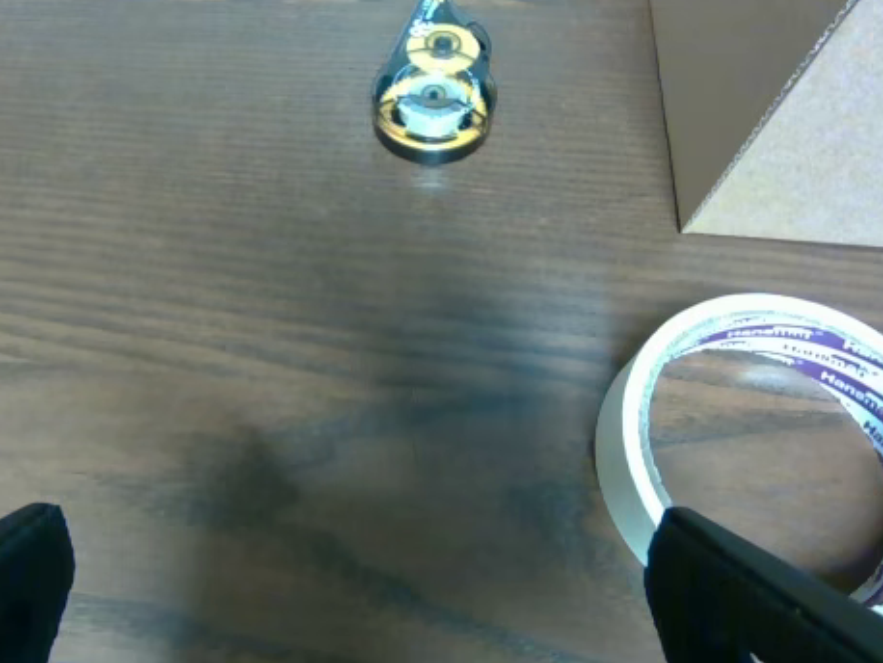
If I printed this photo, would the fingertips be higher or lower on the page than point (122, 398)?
lower

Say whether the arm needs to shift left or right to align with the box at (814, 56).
right

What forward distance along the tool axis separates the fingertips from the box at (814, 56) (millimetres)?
91

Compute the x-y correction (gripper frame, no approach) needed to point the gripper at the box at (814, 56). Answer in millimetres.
right by 111, then up by 63

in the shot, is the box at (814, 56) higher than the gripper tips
yes

